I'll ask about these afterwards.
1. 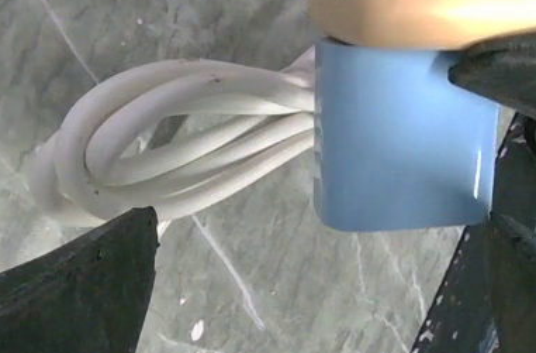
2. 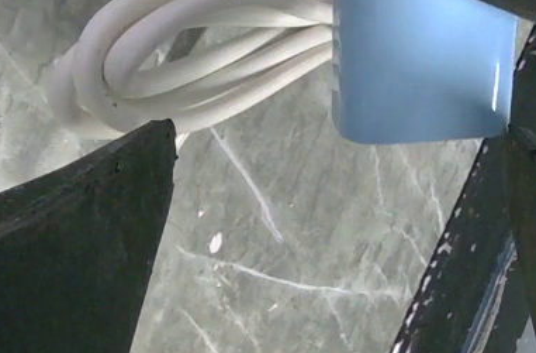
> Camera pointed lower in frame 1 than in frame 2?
no
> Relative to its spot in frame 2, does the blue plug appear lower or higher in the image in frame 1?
lower
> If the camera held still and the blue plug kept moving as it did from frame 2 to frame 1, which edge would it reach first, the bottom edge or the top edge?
the bottom edge
